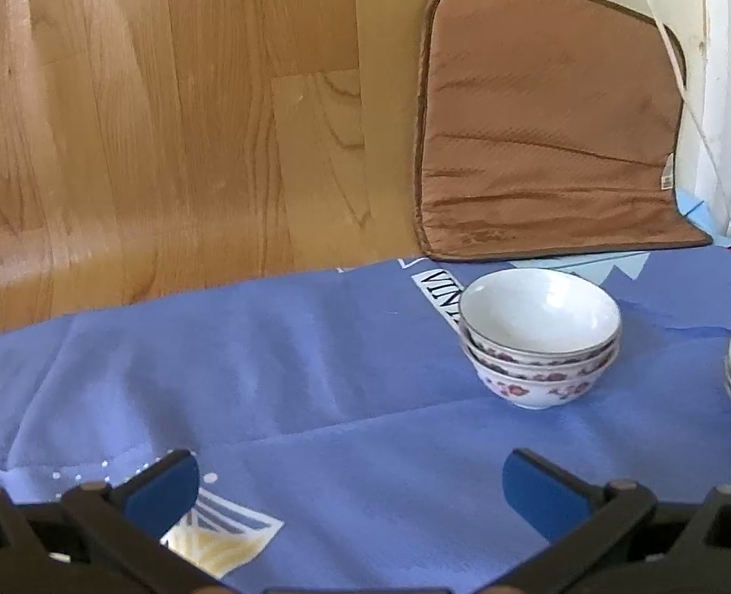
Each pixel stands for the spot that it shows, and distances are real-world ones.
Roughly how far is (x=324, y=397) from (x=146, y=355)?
15.2 centimetres

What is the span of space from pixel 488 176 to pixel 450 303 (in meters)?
0.196

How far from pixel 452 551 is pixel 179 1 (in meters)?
0.487

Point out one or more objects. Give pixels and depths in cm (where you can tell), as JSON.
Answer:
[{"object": "brown cushion", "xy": [554, 120], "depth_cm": 49.4}, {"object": "wood-grain sheet", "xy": [116, 87], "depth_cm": 40.3}, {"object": "blue tablecloth", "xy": [279, 363], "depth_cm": 32.0}, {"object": "bowls", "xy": [541, 342]}]

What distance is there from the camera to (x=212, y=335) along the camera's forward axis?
0.360m

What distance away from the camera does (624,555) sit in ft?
0.230

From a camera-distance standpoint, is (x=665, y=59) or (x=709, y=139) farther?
(x=709, y=139)

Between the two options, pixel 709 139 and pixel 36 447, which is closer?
pixel 36 447

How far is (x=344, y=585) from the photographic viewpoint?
17.4 centimetres

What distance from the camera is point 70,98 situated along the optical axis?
39.5 centimetres

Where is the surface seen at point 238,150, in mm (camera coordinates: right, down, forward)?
(-126, -148, 462)

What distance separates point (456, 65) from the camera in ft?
1.484

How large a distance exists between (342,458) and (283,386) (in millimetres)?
76

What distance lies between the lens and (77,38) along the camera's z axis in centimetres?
36.8

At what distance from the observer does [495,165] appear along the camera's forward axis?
506 mm

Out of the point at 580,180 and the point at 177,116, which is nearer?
the point at 177,116

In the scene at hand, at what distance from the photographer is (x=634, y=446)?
0.225 meters

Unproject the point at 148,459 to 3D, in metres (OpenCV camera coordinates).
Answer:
(-0.122, 0.089, 0.243)
